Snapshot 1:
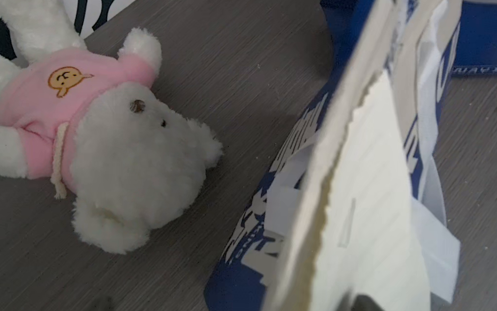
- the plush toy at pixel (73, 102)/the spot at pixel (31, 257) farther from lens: The spot at pixel (31, 257)
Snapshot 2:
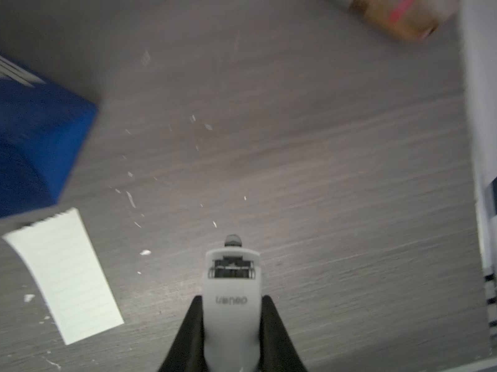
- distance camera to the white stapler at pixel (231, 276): 0.074 m
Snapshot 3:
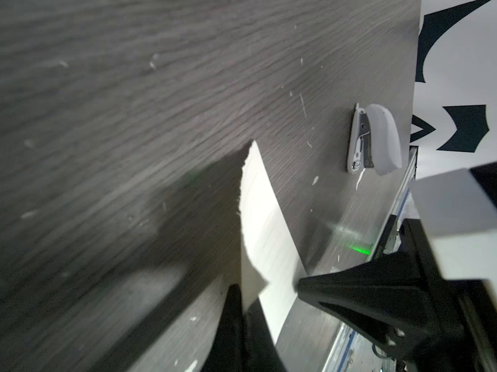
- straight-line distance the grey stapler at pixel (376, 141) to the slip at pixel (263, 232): 0.137 m
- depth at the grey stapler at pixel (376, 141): 0.188 m
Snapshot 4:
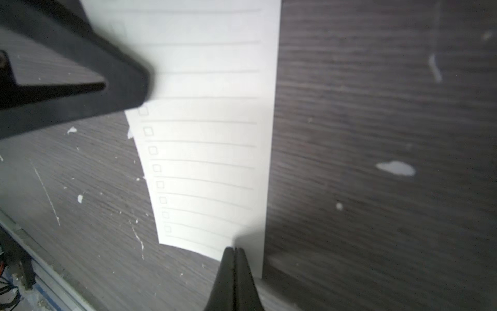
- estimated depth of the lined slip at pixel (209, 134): 0.081 m
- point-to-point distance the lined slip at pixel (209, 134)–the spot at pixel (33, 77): 0.188 m
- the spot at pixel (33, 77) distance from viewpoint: 0.151 m
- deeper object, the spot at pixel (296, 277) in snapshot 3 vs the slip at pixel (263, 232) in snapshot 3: The spot at pixel (296, 277) in snapshot 3
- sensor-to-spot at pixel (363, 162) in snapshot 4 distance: 0.063 m
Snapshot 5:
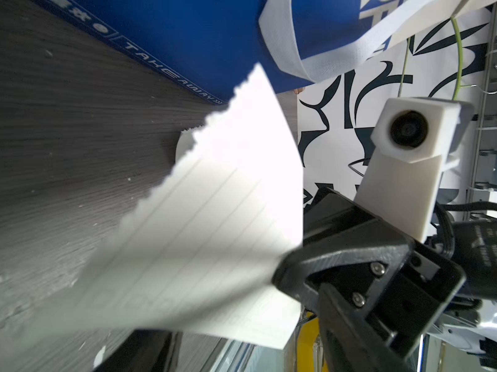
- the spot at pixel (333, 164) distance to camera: 0.675 m
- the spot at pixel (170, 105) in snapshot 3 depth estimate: 0.071 m
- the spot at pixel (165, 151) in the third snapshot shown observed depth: 0.073 m
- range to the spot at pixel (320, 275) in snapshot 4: 0.079 m
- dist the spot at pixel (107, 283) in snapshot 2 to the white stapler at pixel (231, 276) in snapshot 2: 0.219 m
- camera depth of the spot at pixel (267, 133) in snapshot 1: 0.363 m
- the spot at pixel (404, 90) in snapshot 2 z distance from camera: 0.227 m
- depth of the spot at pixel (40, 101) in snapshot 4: 0.062 m
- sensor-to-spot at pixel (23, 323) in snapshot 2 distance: 0.215 m
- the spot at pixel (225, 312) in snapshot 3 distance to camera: 0.076 m
